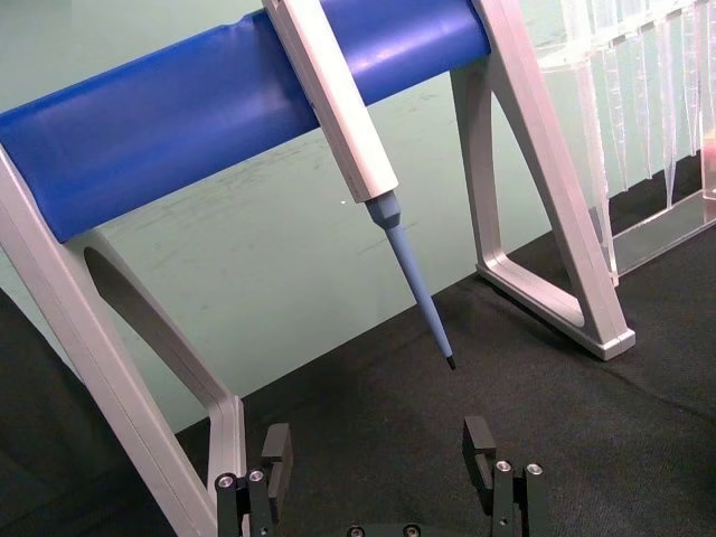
Question: distance from camera to the spot at 94,83?
(A) 0.48 m
(B) 0.22 m
Answer: (B)

Question: Roughly how far is the spot at 218,382 from the spot at 597,307 in the actual scene?
(A) 0.42 m
(B) 0.29 m
Answer: (B)

Question: The spot at 477,185 is less than 0.9 m from camera, true?
(A) No
(B) Yes
Answer: (B)

Question: distance the spot at 383,176 and the spot at 685,286
(A) 0.06 m
(B) 0.25 m
(C) 0.12 m
(D) 0.03 m
Answer: (B)

Question: How far off is the spot at 94,83 from the spot at 477,185?
(A) 0.18 m
(B) 0.27 m
Answer: (B)

Question: Work out how far the spot at 383,176 is from the camera's viewpoint.
(A) 0.33 m
(B) 0.22 m
(C) 0.50 m
Answer: (B)

Question: Figure out the depth difference between the spot at 685,286 and the closer spot at 280,480
(A) 0.32 m
(B) 0.17 m
Answer: (B)

Question: What depth would a depth sensor at the camera report for the spot at 597,307?
(A) 0.28 m
(B) 0.18 m
(C) 0.45 m
Answer: (A)

